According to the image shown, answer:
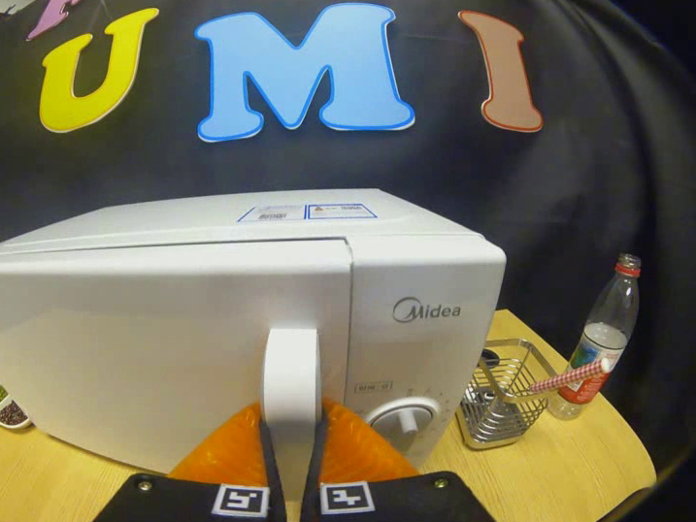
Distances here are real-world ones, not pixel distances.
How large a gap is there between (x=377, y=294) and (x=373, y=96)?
1.425 feet

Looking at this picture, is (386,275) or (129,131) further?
(129,131)

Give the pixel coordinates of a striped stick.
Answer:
(561,379)

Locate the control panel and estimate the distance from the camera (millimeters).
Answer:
(420, 352), 142 millimeters

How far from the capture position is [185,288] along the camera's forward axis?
121 millimetres

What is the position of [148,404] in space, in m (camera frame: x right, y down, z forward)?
(-0.113, 0.096, 0.140)

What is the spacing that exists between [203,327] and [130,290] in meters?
0.04

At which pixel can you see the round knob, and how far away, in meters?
(406, 418), 0.146 meters

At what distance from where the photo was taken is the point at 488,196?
48.7 centimetres

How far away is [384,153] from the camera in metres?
0.47

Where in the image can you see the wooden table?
[566,488]

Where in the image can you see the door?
[129, 342]

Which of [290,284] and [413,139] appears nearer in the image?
[290,284]

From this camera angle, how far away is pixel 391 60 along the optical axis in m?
0.41

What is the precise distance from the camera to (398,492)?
0.07 m

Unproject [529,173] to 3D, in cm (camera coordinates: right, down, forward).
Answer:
(32.0, -17.4, 46.6)

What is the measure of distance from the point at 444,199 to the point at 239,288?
0.44 metres

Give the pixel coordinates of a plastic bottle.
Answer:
(607,328)

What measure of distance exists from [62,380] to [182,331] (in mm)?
123

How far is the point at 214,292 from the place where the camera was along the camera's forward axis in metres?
0.12

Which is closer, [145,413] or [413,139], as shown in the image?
[145,413]

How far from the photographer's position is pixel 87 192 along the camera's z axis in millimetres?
436

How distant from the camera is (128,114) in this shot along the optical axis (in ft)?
1.33
